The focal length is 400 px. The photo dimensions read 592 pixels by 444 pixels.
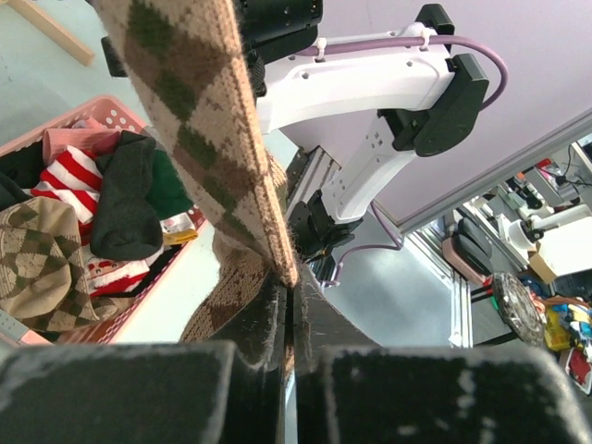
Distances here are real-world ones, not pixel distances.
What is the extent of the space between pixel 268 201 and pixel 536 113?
0.846m

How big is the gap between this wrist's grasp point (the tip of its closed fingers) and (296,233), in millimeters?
560

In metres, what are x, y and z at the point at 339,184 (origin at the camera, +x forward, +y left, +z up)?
(0.582, -0.062, 0.055)

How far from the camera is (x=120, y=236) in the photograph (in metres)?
0.418

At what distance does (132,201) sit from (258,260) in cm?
36.9

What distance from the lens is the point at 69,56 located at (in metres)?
0.608

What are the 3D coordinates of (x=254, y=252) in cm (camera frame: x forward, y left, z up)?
(12.1, 1.3, -0.9)

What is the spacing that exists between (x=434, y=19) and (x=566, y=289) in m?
4.329

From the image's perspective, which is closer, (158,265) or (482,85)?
(482,85)

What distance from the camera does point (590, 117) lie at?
73.0 centimetres

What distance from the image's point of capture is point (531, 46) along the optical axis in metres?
0.705

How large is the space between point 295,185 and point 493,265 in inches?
28.05

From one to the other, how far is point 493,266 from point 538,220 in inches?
15.29

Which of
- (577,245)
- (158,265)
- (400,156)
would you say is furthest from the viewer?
(577,245)

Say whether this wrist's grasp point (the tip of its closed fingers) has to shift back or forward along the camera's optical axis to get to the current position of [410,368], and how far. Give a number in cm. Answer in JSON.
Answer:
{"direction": "back", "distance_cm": 11.7}

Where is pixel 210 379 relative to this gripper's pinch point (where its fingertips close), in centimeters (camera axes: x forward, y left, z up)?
(-11.7, 0.5, 0.5)

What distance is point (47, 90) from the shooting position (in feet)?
1.823

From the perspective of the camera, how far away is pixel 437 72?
0.339m

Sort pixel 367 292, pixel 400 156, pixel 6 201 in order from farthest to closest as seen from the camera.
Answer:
1. pixel 367 292
2. pixel 400 156
3. pixel 6 201

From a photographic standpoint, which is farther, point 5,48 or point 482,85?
point 5,48

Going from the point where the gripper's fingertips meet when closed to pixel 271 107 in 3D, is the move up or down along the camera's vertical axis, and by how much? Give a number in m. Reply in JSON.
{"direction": "up", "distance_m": 0.105}

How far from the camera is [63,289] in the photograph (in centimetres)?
36.5

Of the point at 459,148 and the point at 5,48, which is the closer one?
the point at 5,48

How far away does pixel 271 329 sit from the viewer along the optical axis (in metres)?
0.085

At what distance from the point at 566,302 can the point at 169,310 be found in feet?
13.002

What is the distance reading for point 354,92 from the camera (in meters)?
0.328

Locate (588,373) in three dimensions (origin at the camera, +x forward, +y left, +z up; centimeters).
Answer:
(346.9, -257.8, -133.3)
